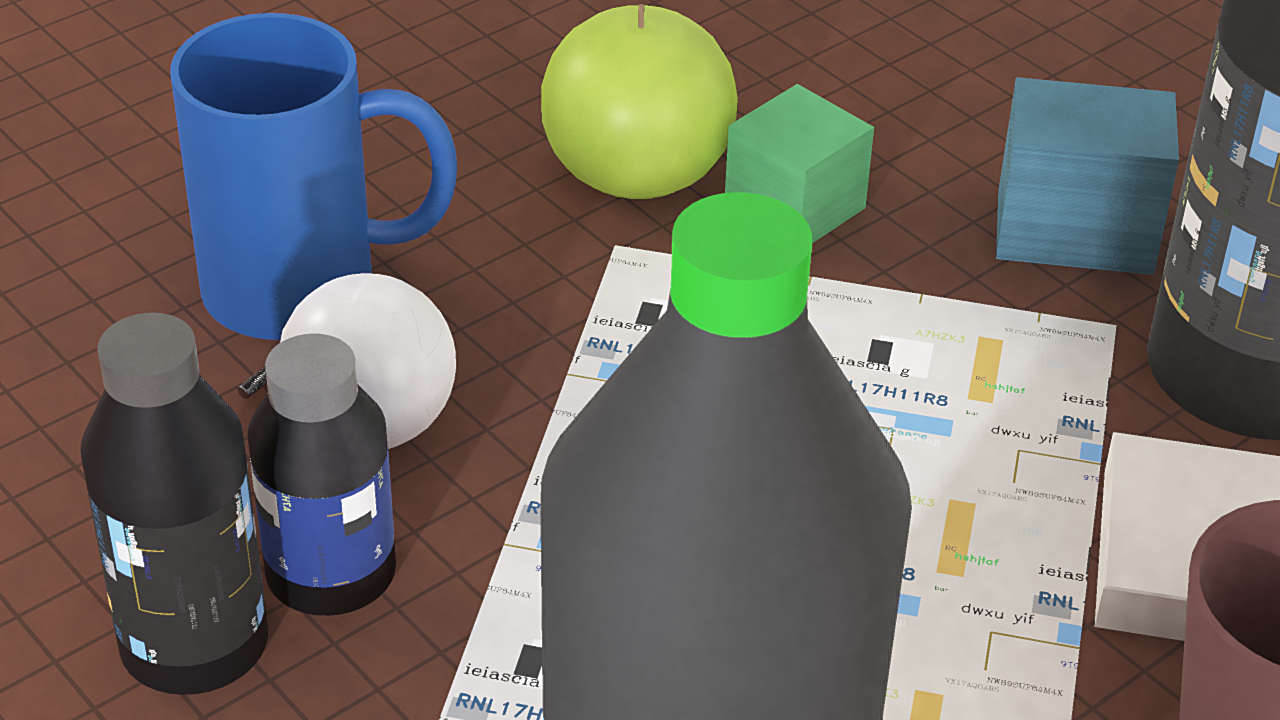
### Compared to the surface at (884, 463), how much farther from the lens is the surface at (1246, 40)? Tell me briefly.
27.3 centimeters farther.

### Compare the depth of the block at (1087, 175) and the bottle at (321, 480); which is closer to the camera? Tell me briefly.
Pretty sure it's the bottle.

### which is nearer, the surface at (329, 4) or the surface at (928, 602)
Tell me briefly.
The surface at (928, 602), by the look of it.

